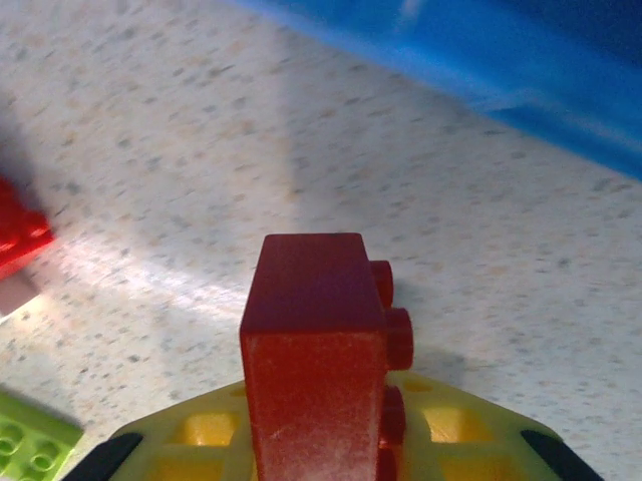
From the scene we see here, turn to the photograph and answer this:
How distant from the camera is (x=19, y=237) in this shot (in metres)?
0.131

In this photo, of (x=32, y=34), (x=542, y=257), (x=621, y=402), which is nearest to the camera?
(x=32, y=34)

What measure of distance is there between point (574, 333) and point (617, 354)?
0.024 meters

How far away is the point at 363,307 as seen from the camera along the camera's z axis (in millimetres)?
60

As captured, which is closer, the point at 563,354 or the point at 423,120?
the point at 423,120

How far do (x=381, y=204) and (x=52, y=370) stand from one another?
0.513 ft

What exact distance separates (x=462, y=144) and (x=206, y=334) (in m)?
0.125

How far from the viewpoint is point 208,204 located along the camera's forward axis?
0.145 metres

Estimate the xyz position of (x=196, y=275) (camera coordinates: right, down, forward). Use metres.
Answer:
(-0.050, 0.012, 0.155)

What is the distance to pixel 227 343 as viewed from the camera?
0.540 feet

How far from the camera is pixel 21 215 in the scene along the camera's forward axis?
5.32 inches

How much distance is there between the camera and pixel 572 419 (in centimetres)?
18.0

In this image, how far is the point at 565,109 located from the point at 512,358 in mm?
118

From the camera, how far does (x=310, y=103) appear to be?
135 millimetres

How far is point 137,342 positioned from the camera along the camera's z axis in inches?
6.45

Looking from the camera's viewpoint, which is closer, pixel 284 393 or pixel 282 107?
pixel 284 393

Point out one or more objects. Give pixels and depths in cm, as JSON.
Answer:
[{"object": "red lego", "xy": [316, 346], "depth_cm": 5.6}]

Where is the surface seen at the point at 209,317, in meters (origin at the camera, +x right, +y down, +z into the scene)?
(-0.046, 0.030, 0.161)
